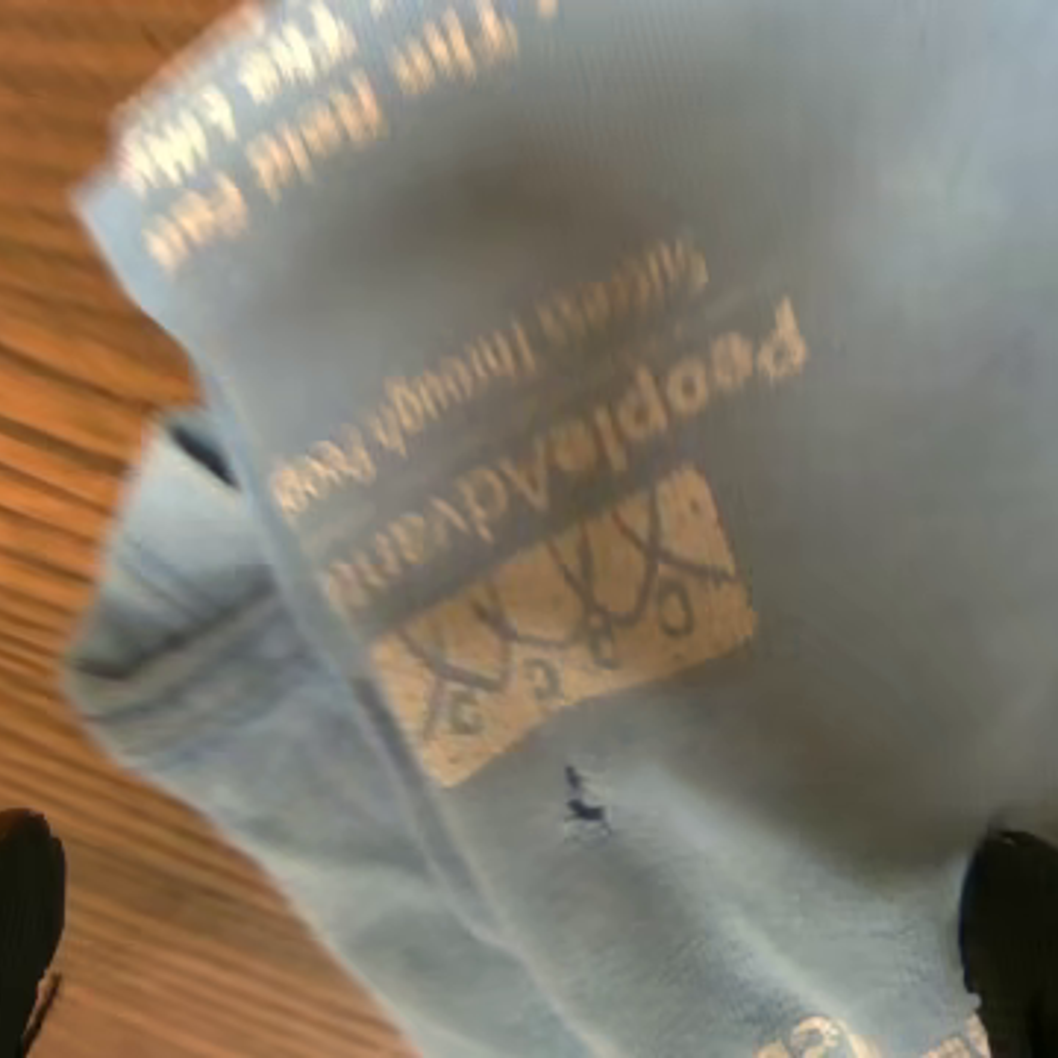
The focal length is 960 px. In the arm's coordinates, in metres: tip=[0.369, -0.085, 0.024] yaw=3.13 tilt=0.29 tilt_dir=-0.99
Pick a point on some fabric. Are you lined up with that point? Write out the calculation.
Fabric: pixel (827, 357)
Spot straight below the gripper: (521, 841)
Offset right in the image ≈ 0.027 m
Offset up in the image ≈ 0.050 m
Image right, in the arm's axes = (cos(yaw), sin(yaw)) = (cos(3.13), sin(3.13)) = (-1.000, 0.012)
Image up, in the arm's axes = (-sin(yaw), cos(yaw)) = (-0.012, -1.000)
Move = offset right × image right + offset up × image up = 0.027 × (-1.000, 0.012) + 0.050 × (-0.012, -1.000) = (-0.028, -0.050) m
New position = tip + move = (0.369, -0.085) + (-0.028, -0.050) = (0.341, -0.135) m
Distance to move = √((-0.028)² + (-0.050)²) = 0.057 m
Lined up (within 0.02 m)? 0.057 ≥ 0.02, so no
